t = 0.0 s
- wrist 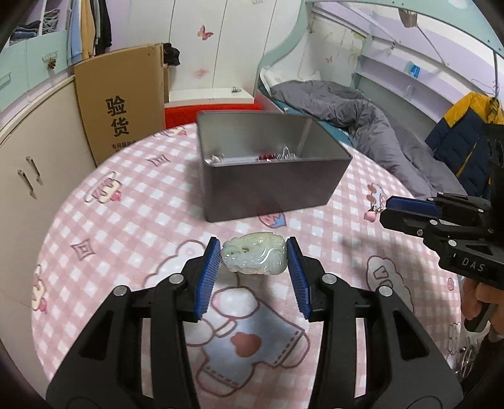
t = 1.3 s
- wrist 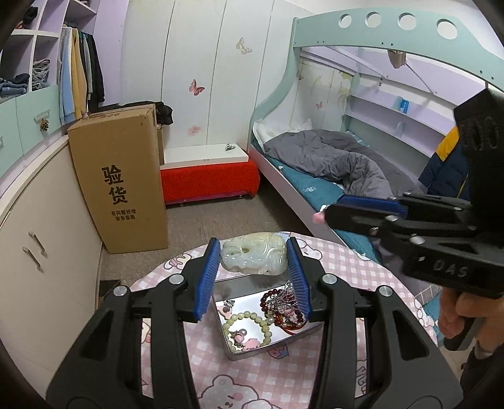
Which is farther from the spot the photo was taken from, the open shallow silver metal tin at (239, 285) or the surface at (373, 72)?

The surface at (373, 72) sits farther back.

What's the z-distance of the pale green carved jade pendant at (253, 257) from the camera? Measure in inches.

Around 4.5 inches.

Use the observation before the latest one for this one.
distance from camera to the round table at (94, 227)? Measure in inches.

I'd say 5.7 inches.

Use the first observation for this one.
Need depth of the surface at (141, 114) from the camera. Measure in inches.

Roughly 31.1 inches from the viewpoint.

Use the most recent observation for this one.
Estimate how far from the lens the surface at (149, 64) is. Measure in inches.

Somewhere near 40.7 inches.

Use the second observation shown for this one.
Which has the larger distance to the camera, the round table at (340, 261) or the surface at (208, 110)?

It's the surface at (208, 110).

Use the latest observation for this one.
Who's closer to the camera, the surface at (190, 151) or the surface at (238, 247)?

That's the surface at (238, 247).

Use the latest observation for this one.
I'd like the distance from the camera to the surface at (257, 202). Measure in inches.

Close to 65.6 inches.

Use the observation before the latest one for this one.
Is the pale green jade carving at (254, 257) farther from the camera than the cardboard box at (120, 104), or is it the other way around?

The cardboard box sits farther back.

